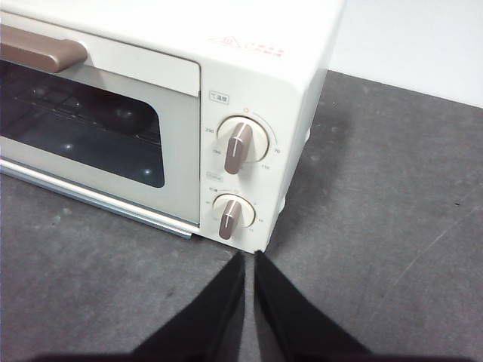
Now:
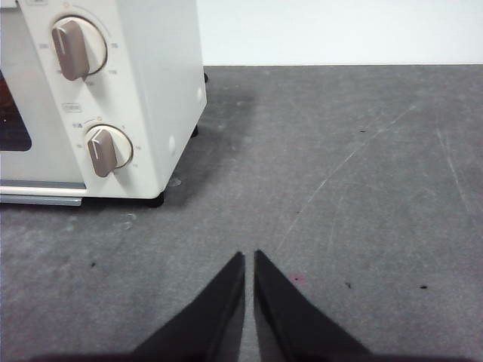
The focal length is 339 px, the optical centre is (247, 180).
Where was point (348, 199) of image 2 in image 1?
[432, 293]
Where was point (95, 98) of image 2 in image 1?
[239, 178]
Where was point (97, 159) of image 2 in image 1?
[225, 227]
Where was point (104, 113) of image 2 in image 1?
[242, 189]
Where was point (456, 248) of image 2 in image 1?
out of view
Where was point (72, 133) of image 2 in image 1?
[205, 192]
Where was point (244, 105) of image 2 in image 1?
[338, 133]
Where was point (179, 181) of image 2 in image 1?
hidden
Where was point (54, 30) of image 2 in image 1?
[233, 139]
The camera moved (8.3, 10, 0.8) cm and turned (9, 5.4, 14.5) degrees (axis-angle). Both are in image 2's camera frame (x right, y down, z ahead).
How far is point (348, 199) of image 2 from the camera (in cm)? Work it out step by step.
Match in image 1: (432, 293)
Lens distortion: small
Corrected for the turn = (432, 293) rotated by (-9, -5.4, -14.5) degrees = (430, 300)
Disparity in y = 300 − 199 = 101 px
Pixels from centre = 300 − 180 = 120 px
Depth = (focal length × move down − pixels from centre × move ahead) / disparity = (339 × 10 − 120 × 0.8) / 101 = (3390 − 96) / 101 = 3294 / 101 = 32.6 cm
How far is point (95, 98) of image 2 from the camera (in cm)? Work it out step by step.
Match in image 1: (239, 178)
Lens distortion: small
Corrected for the turn = (239, 178) rotated by (-9, -5.4, -14.5) degrees = (213, 237)
Disparity in y = 237 − 98 = 139 px
Pixels from centre = 237 − 180 = 57 px
Depth = (focal length × move down − pixels from centre × move ahead) / disparity = (339 × 10 − 57 × 0.8) / 139 = (3390 − 45.6) / 139 = 3344.4 / 139 = 24.1 cm
